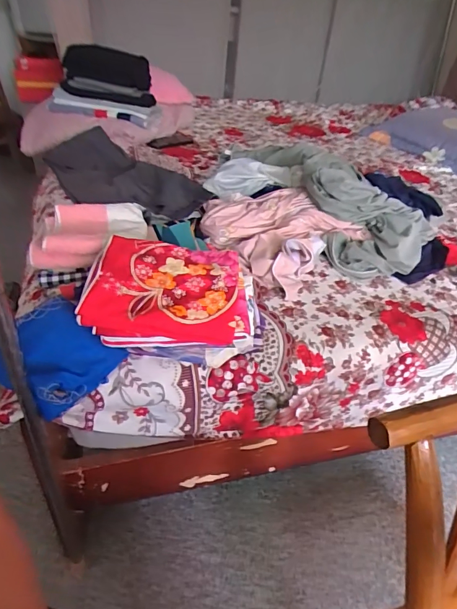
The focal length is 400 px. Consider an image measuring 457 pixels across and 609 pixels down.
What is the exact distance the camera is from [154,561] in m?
0.815

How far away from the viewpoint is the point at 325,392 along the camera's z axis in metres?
0.694

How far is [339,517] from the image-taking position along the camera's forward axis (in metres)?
0.913

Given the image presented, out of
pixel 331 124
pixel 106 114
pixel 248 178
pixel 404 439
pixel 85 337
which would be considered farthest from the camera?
pixel 331 124

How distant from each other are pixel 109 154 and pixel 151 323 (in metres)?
0.763

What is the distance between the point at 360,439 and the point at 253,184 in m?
0.639

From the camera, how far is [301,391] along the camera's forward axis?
2.202 ft

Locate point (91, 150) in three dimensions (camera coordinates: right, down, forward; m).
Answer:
(-0.389, -0.438, 1.144)

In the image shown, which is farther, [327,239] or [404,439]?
[327,239]

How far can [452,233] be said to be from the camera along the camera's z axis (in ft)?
3.405

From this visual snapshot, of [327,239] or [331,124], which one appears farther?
[331,124]

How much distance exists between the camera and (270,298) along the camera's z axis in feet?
2.430

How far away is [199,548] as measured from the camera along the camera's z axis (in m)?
0.843

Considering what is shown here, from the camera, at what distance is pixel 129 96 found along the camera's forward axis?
1166mm

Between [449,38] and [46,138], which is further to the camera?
[449,38]

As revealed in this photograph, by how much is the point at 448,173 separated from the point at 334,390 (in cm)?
104.2

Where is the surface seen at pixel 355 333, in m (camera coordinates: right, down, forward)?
(0.220, 0.050, 0.696)

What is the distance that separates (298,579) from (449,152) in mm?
1378

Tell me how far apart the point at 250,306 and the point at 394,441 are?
0.300 m

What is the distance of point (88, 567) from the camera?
2.641ft

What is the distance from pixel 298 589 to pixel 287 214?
0.767 m

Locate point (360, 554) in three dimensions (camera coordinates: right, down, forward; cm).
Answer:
(28.2, 53.3, 85.8)

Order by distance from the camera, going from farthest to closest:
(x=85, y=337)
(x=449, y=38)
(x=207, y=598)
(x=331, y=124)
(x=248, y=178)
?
(x=449, y=38)
(x=331, y=124)
(x=248, y=178)
(x=207, y=598)
(x=85, y=337)
